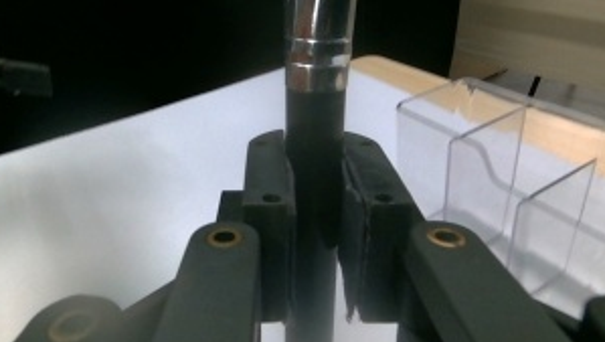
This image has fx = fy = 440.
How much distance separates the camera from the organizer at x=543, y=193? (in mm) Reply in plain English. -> 214 mm or so.
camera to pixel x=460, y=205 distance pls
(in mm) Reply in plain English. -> That's 243 mm.
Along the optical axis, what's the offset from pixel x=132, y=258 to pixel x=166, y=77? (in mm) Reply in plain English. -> Around 520 mm deeper.
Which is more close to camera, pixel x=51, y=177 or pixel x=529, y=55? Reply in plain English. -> Closer: pixel x=51, y=177
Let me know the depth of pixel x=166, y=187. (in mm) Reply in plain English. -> Around 390 mm.
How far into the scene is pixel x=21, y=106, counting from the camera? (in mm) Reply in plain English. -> Approximately 718 mm.
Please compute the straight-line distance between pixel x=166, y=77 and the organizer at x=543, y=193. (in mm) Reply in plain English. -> About 754 mm.
